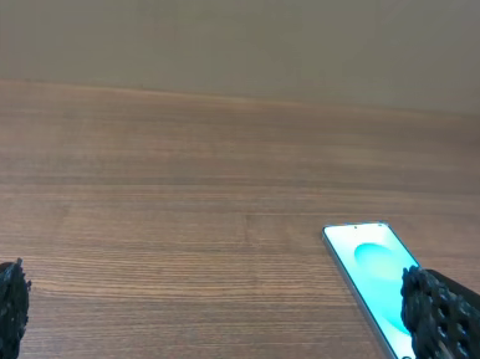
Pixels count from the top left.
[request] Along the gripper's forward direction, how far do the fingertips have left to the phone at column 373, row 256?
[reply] Approximately 197 mm.
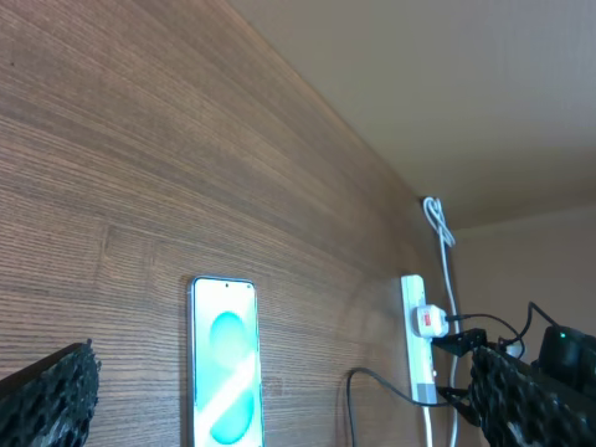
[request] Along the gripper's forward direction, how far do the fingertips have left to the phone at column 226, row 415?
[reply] Approximately 128 mm.
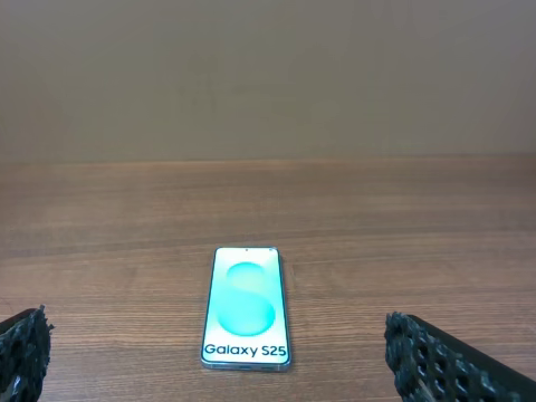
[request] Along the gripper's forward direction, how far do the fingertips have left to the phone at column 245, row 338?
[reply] Approximately 142 mm.
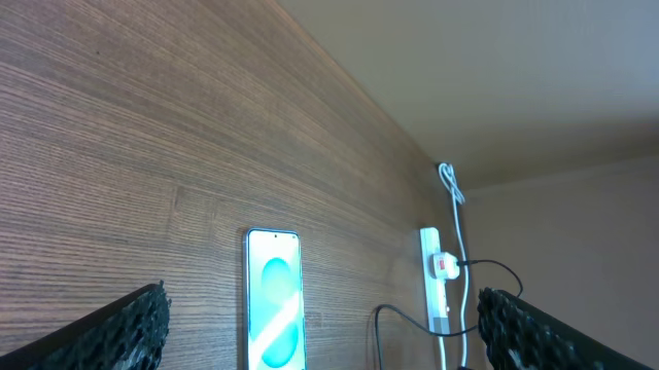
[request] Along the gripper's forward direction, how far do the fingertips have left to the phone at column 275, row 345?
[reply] Approximately 127 mm.
